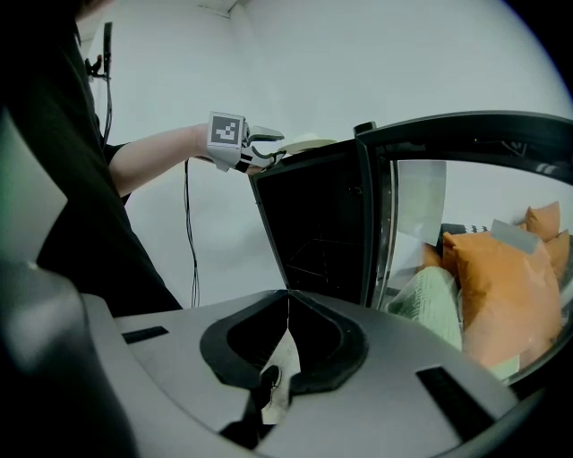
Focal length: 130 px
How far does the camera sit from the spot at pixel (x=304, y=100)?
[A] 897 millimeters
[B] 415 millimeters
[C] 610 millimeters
C
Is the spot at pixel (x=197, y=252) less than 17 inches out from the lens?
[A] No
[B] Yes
A
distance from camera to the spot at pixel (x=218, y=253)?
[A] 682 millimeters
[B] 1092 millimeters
A
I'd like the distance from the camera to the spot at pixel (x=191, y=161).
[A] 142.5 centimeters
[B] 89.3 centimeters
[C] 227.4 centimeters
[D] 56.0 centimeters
D
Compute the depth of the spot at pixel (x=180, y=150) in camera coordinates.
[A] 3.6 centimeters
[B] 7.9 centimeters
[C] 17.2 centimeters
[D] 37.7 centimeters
C
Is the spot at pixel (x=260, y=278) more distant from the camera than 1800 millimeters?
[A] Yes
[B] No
B
